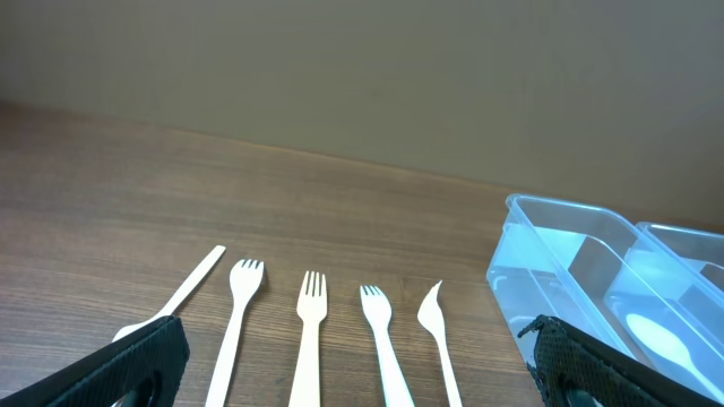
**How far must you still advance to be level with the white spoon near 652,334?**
189 mm

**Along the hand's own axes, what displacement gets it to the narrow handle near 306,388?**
Left: 39 mm / down: 158 mm / forward: 104 mm

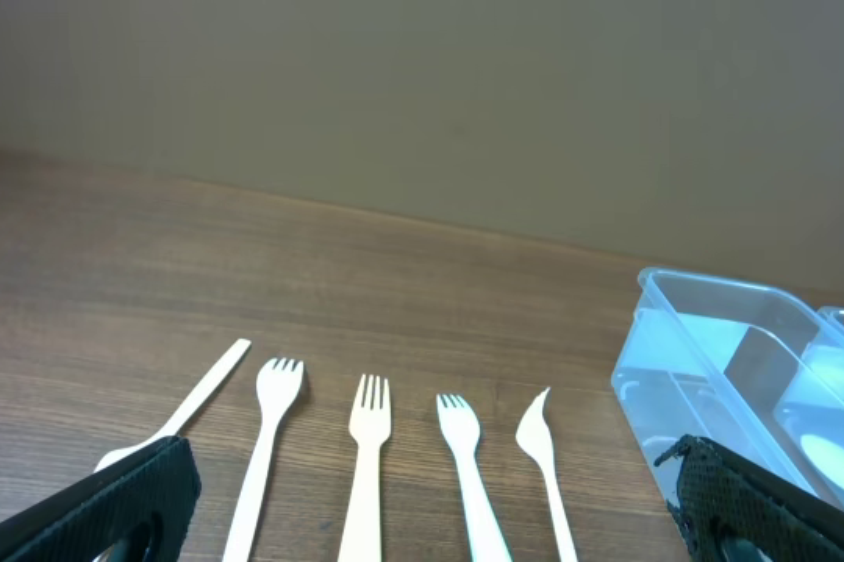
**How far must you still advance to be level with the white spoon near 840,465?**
187 mm

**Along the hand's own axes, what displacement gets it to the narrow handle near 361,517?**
Left: 41 mm / down: 156 mm / forward: 114 mm

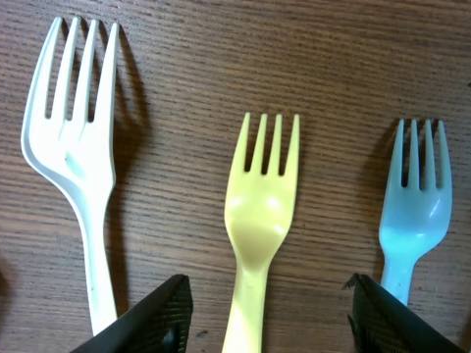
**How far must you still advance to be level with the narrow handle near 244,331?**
24 mm

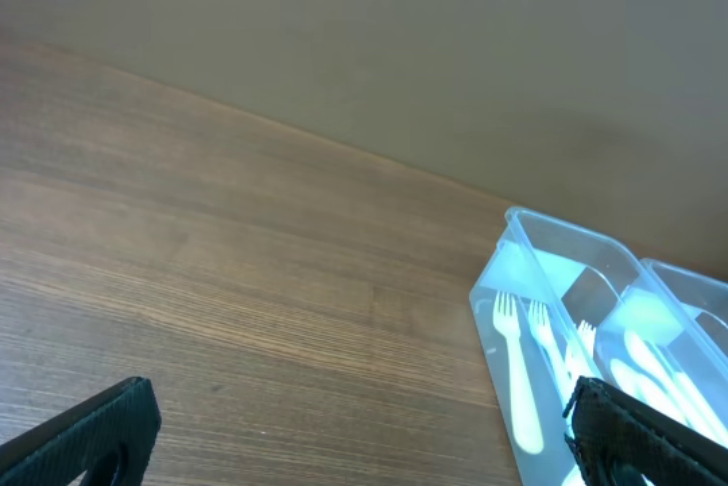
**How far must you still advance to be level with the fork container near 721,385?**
196 mm

